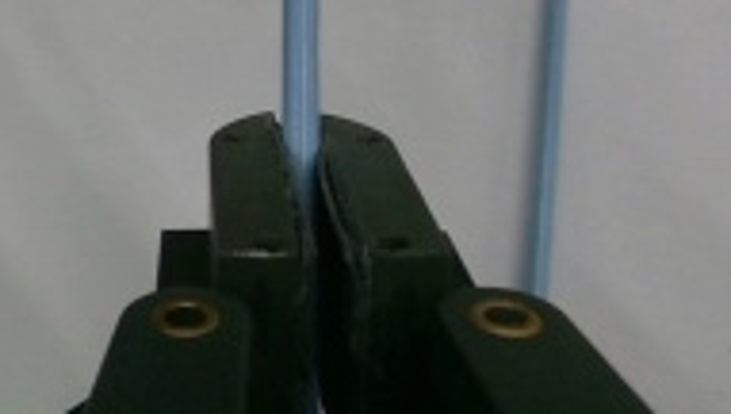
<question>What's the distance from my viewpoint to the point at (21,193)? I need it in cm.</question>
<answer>15.9 centimeters</answer>
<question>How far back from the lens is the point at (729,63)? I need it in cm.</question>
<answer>19.9 centimeters</answer>
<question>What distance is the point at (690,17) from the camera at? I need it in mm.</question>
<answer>202 millimeters</answer>
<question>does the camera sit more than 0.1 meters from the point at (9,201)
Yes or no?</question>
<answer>yes</answer>
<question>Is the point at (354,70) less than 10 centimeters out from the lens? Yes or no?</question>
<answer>no</answer>
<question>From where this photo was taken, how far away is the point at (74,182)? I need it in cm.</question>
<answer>16.2 centimeters</answer>
